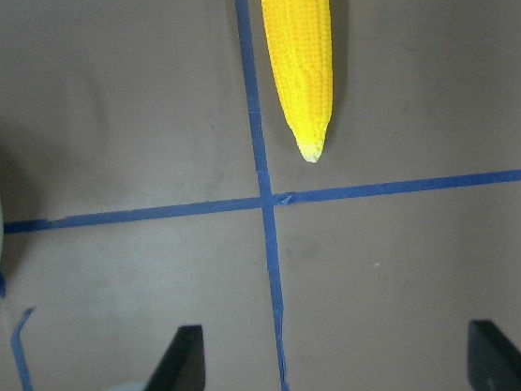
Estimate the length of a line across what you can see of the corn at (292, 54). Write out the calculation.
Real span ≈ 4.5 cm
Opposite edges: (270, 57), (331, 51)
Span in the image = sqrt((331 - 270)^2 + (57 - 51)^2) = 61 px
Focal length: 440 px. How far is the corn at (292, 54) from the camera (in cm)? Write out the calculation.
Depth = focal length * real span / span in the image = 440 * 4.5 / 61 = 32.5 cm
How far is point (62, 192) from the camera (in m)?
0.369
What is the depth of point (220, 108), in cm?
35.7
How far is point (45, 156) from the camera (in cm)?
36.2
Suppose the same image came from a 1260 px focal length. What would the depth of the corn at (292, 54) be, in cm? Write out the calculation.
Depth = focal length * real span / span in the image = 1260 * 4.5 / 61 = 93.0 cm
